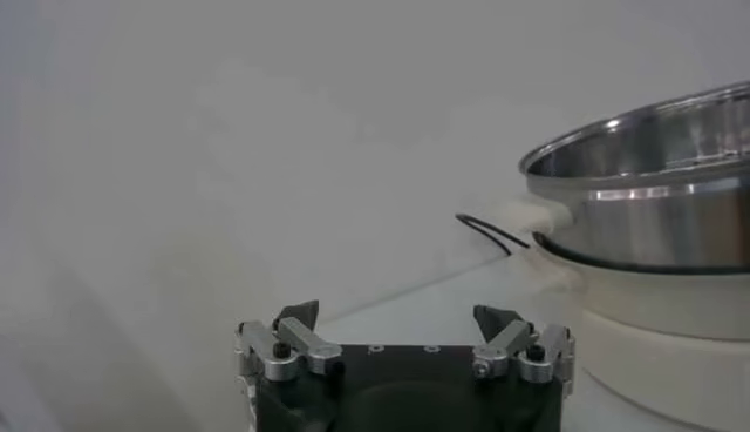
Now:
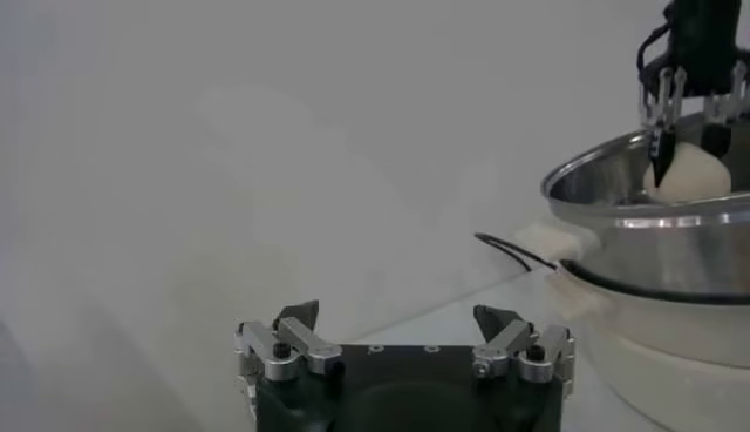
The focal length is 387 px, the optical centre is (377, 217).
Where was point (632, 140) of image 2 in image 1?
[609, 125]
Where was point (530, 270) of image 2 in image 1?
[510, 254]
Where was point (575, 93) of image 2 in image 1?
[560, 78]
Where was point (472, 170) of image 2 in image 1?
[455, 152]
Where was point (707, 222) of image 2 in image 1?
[674, 193]
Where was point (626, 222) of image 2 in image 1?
[598, 195]
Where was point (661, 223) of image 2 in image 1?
[631, 195]
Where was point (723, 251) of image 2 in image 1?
[689, 222]
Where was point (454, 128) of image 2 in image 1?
[437, 109]
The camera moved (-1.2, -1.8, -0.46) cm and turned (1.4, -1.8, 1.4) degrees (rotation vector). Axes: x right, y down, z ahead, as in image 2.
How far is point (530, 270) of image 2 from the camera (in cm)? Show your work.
Match in image 1: (510, 254)
Lens distortion: small
Without the rotation = (510, 254) rotated by (-1.4, 1.8, -1.4) degrees = (525, 261)
Disparity in y = 261 - 270 = -9 px, too small to triangulate
Depth by eye ≈ 71.7 cm
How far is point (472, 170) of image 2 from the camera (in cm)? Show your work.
Match in image 1: (455, 152)
Lens distortion: small
Without the rotation = (455, 152) rotated by (-1.4, 1.8, -1.4) degrees = (466, 159)
Disparity in y = 159 - 170 = -11 px
Pixels from centre = 159 - 217 = -58 px
Depth = (focal length × move down - pixels from centre × move ahead) / disparity = (387 × (-1.8) - (-58) × (-0.46)) / (-11) = (-696.6 - 26.68) / (-11) = -723.28 / (-11) = 65.8 cm
